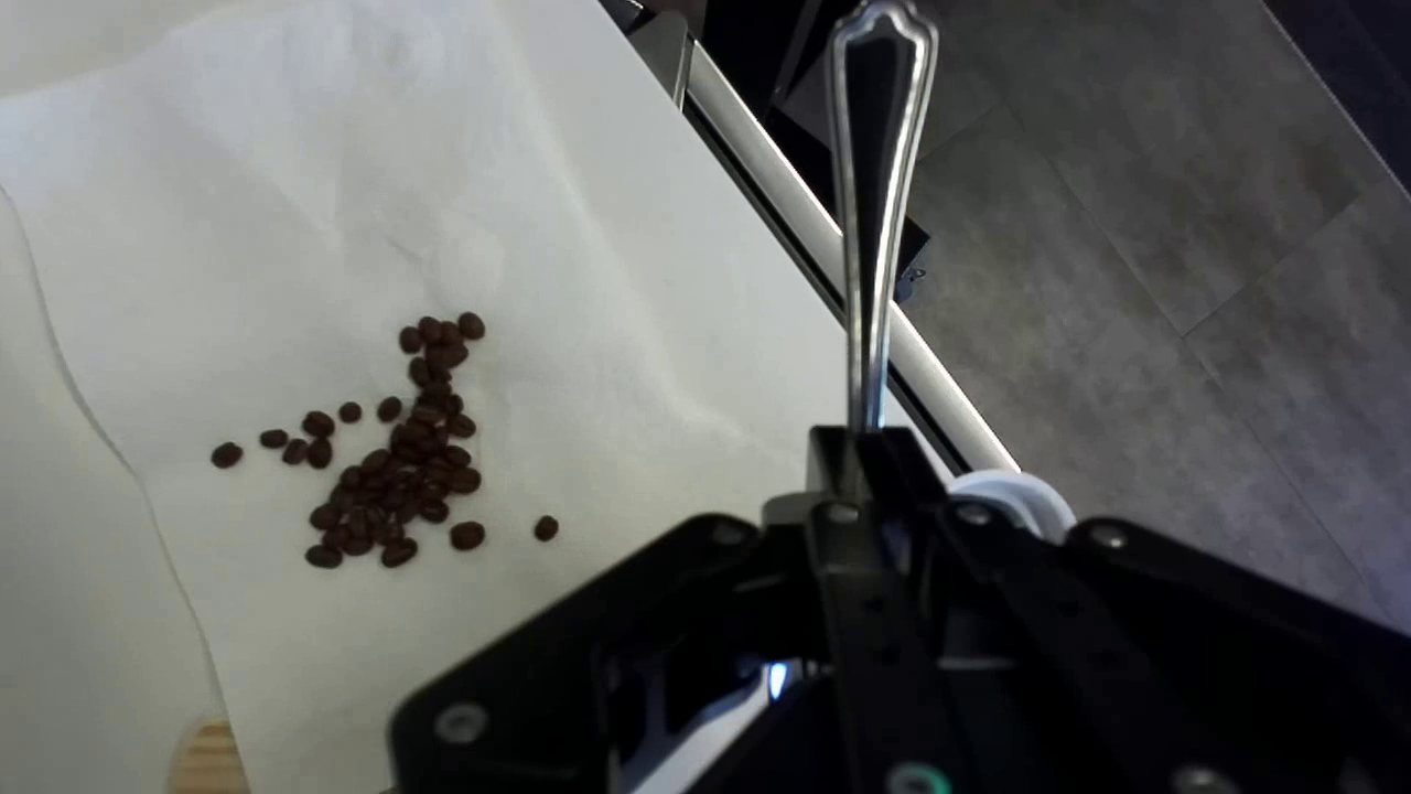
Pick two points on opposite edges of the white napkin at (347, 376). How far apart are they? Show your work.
Actual size ≈ 23.7 cm
Edge pixels: (134, 471), (743, 201)
Apparent size = sqrt((743 - 134)^2 + (471 - 201)^2) = 666 px
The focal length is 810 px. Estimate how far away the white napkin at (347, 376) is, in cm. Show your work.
Distance = focal length * actual size / apparent size = 810 * 23.7 / 666 = 28.8 cm
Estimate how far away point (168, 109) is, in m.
0.29
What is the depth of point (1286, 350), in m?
1.26
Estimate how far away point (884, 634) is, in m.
0.09
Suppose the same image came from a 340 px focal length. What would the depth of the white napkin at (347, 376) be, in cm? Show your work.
Distance = focal length * actual size / apparent size = 340 * 23.7 / 666 = 12.1 cm
